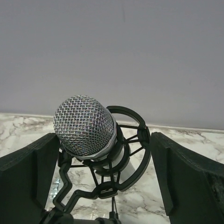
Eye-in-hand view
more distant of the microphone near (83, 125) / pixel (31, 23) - Pixel (31, 23)
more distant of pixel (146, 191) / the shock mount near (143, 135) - Pixel (146, 191)
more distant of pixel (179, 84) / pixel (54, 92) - Pixel (54, 92)
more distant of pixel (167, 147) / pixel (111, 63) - Pixel (111, 63)
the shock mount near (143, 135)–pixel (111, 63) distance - 216 mm
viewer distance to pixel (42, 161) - 112 mm
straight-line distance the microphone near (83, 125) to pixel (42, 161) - 37 mm
